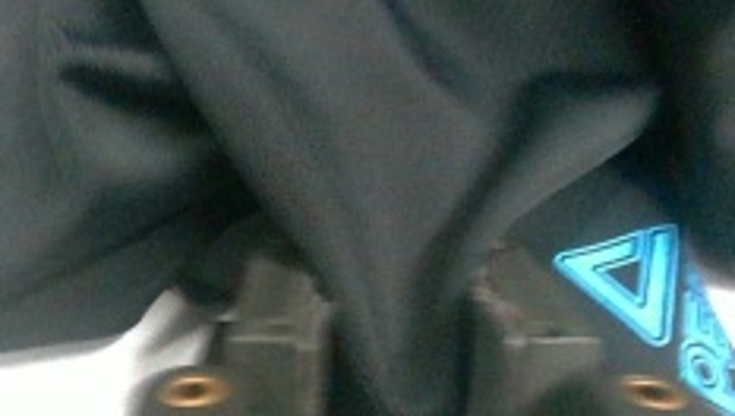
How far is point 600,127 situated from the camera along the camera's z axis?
8.9 cm

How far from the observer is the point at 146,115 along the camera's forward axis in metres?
0.08

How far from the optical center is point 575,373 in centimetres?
7.6

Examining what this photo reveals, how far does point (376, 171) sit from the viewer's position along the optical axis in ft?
0.28

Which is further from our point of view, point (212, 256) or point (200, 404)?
point (212, 256)

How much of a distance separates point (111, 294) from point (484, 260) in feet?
0.17

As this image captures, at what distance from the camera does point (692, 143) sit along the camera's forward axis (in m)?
0.10

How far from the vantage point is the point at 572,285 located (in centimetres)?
8.9

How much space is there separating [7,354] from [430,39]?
81mm

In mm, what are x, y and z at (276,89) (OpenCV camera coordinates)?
(-11, -14, 82)

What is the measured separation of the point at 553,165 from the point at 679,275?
0.03 meters

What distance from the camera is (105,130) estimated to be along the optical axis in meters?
0.08

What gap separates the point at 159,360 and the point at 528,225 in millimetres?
58

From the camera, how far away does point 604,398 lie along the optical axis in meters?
0.07

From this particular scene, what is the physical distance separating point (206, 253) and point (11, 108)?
0.114ft

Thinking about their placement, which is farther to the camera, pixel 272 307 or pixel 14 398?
pixel 14 398

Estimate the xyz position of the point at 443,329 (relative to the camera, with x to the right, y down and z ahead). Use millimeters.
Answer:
(9, 15, 84)

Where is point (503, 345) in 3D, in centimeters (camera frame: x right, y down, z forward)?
(1.5, 1.5, 7.6)

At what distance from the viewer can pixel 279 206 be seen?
0.08 metres

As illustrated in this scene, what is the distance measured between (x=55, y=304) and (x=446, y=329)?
0.06m

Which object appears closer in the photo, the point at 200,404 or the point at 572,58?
the point at 200,404
